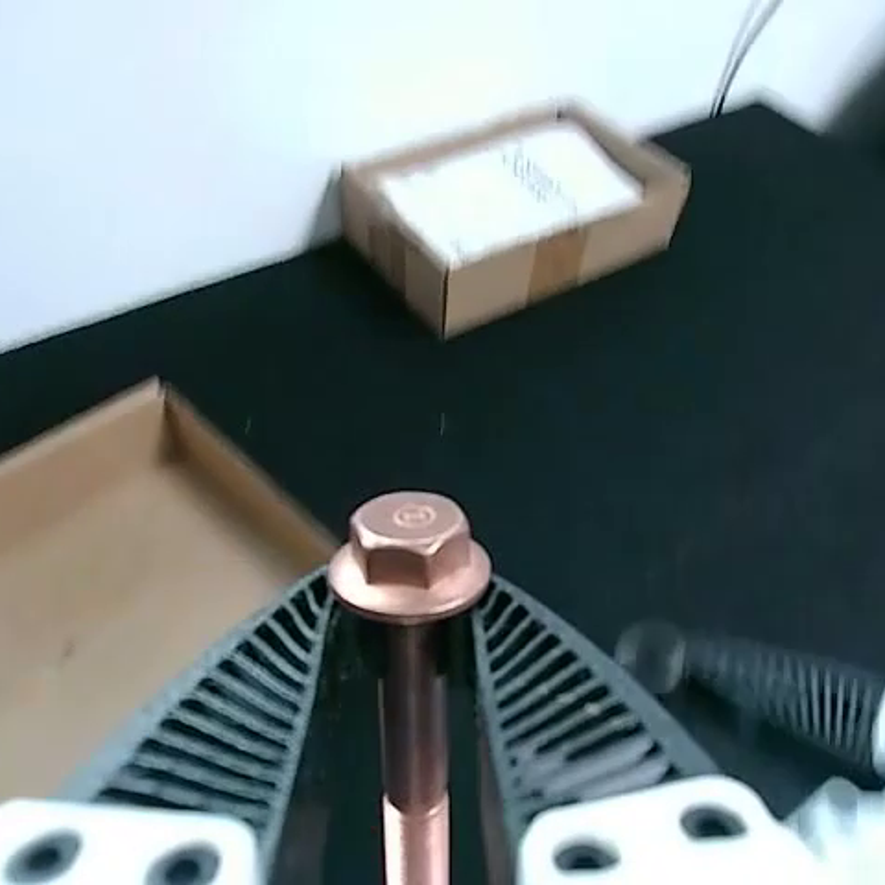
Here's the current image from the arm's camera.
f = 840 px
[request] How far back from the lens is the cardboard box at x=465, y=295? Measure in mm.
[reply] Around 458 millimeters.
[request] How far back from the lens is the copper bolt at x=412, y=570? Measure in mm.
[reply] Around 105 millimeters.
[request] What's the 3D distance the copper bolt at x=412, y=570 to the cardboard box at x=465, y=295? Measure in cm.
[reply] Just about 36.5 centimeters.
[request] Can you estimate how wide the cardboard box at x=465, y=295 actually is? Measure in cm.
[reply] Maybe 11.1 centimeters.
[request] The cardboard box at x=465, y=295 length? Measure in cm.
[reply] Looks like 20.3 centimeters.
